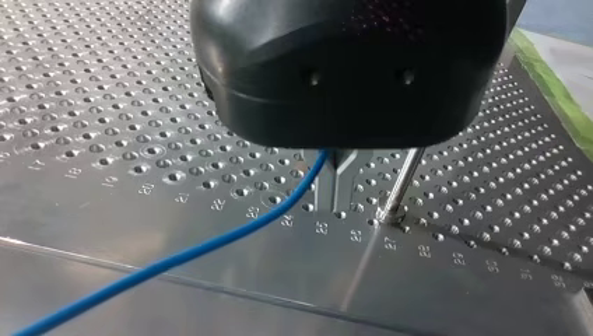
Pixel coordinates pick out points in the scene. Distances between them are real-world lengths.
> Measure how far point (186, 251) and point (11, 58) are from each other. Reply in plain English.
Close to 233 millimetres.
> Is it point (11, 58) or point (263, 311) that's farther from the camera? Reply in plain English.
Probably point (11, 58).
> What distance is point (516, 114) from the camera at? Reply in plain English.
Looks like 428 millimetres.
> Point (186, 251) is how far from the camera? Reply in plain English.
201 millimetres, roughly.
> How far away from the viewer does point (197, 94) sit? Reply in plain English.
Maybe 330 millimetres.
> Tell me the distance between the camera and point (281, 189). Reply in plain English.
Depth: 260 millimetres.
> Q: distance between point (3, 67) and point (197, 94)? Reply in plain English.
Around 136 millimetres.
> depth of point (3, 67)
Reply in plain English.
The camera is 303 millimetres from point (3, 67).
